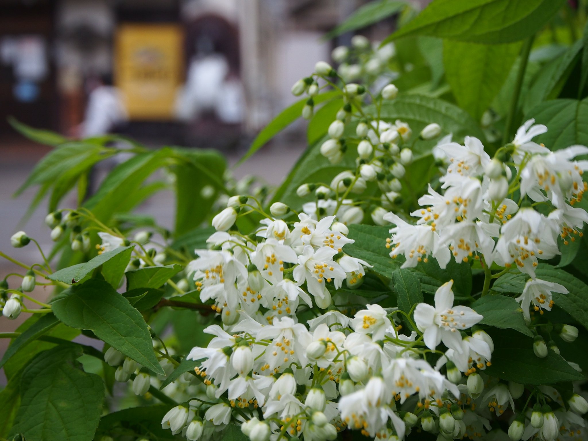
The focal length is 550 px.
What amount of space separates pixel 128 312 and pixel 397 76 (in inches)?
40.6

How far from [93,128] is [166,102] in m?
5.47

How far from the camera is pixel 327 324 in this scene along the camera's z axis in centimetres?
64

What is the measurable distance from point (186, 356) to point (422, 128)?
0.53 meters

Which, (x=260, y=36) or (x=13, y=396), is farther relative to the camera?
(x=260, y=36)

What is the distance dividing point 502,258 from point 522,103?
56cm

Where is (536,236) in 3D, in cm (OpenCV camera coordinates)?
(24, 2, 55)

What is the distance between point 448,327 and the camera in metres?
0.57

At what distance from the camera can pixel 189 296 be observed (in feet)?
2.34

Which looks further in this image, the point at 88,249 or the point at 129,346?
the point at 88,249

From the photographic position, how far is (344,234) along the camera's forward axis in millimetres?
668

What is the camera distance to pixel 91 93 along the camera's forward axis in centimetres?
1291

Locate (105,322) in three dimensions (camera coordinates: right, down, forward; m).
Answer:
(-0.22, 0.12, 0.63)

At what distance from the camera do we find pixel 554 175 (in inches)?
21.2

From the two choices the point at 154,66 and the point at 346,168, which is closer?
the point at 346,168

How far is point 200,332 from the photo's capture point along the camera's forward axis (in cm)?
93

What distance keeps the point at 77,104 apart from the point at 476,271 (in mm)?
14195

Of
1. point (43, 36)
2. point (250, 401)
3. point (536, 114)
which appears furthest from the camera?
point (43, 36)

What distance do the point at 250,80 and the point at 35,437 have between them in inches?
594

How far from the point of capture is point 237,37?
47.4ft

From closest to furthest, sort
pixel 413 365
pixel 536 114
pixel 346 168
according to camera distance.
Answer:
pixel 413 365
pixel 536 114
pixel 346 168

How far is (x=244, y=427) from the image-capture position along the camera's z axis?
1.87 feet

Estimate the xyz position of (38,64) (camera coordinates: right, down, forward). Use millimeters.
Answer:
(-6154, -3749, 13320)
